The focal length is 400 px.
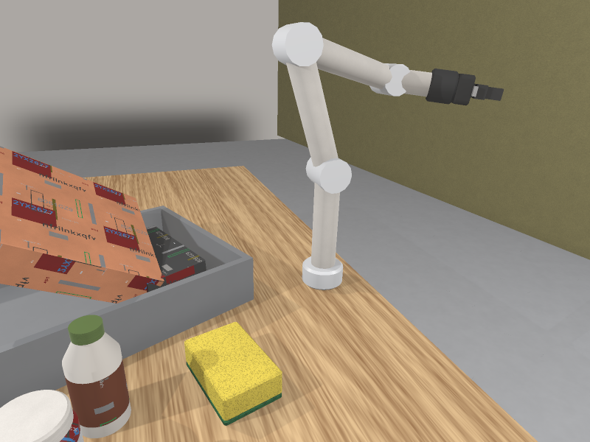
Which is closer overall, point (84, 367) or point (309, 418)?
point (84, 367)

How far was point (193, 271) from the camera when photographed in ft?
1.960

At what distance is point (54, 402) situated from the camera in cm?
30.9

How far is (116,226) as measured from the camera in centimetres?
58.9

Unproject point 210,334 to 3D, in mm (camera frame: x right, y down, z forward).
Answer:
(-106, 142, 506)

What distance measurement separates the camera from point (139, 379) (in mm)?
484

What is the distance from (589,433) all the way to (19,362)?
59.09 inches

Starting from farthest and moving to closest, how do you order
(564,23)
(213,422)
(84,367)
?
(564,23) → (213,422) → (84,367)

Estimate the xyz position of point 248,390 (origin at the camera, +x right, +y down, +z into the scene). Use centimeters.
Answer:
(-5.0, 17.9, 42.6)

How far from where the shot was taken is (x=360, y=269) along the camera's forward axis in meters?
2.111

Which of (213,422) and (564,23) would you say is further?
(564,23)

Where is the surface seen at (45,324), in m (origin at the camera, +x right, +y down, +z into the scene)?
(-0.354, 0.147, 0.571)

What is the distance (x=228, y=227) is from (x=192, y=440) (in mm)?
545

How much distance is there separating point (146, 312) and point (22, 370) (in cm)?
13.9

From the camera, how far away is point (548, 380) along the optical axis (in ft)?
4.630

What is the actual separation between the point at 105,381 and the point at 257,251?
439 millimetres

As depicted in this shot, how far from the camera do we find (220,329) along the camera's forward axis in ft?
1.690

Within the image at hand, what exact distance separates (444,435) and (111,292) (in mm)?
434

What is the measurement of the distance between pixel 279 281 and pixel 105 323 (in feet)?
0.976

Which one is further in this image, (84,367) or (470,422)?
(470,422)

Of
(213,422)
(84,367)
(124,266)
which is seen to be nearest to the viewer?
(84,367)

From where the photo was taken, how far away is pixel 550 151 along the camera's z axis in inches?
93.76

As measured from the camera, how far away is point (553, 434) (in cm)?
120.8
